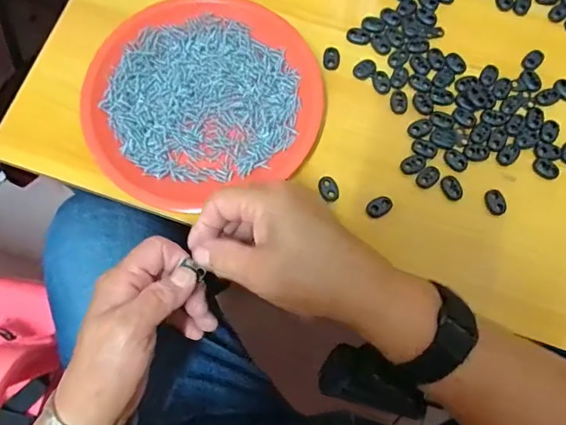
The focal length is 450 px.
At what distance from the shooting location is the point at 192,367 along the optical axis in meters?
0.386

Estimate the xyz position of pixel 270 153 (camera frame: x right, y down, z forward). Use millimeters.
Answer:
(-10, -49, 374)

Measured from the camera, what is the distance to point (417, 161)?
0.379 metres

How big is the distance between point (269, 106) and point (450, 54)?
171 millimetres

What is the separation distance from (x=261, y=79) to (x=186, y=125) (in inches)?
3.03

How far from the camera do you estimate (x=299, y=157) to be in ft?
1.186

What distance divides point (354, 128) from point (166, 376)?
26.3 cm

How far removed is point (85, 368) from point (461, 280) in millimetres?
280

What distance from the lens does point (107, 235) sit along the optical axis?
370 mm

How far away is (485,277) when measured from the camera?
0.361 meters

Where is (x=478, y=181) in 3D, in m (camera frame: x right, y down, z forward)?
(0.165, -0.026, 0.375)

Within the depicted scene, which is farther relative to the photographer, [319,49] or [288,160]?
[319,49]

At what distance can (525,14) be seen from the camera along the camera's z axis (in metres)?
0.417

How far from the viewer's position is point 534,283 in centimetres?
35.5

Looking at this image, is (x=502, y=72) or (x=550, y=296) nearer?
(x=550, y=296)

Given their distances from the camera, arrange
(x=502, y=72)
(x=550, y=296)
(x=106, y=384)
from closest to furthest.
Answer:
1. (x=106, y=384)
2. (x=550, y=296)
3. (x=502, y=72)

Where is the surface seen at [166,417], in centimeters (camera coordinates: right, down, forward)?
(-9.4, 16.6, 36.4)

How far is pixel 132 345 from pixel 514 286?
288 millimetres

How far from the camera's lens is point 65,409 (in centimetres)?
26.5

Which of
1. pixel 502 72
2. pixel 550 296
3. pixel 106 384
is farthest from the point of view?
pixel 502 72

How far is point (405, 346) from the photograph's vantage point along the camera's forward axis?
0.815 ft

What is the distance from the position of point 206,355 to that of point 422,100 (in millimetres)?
294

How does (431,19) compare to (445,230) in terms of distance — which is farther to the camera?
(431,19)
